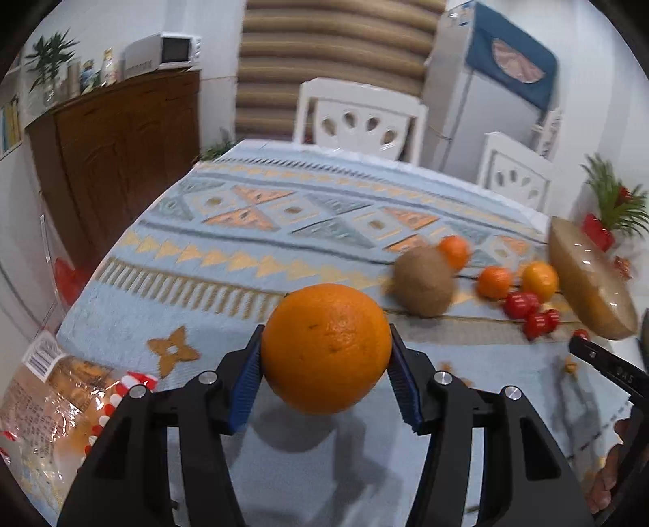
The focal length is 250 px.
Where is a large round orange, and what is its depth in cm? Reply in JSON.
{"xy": [327, 349], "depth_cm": 8.3}
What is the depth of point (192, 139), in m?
1.385
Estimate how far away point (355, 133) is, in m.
0.637
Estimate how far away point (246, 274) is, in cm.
20.7
